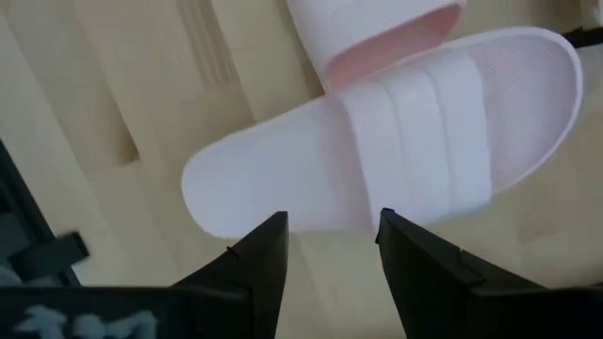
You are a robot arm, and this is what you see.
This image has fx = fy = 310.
1. How much distance separates the camera from pixel (111, 179)? (in cm)
24.5
2. Next: pixel (194, 247) or pixel (441, 216), which is closer to the camera?
pixel (441, 216)
3. Which one is closer to the lens, pixel (334, 45) or pixel (207, 67), in this image?
pixel (334, 45)
4. How far are pixel (207, 67) and pixel (111, 179) from each other? (in cm)
12.0
